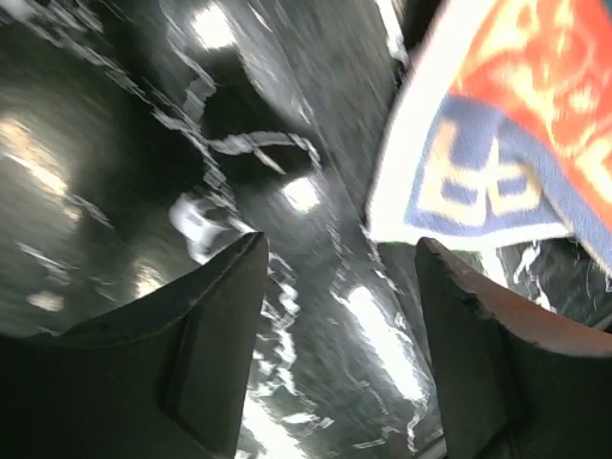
**Question:** What's the remaining forward stroke to the towel located at <562, 110>? Tell me briefly.
**Answer:** Still 7.3 centimetres.

**Question:** What side-to-side motion aligns the claw with the towel located at <562, 110>? Tell me briefly.
**Answer:** Around 9.4 centimetres to the right.

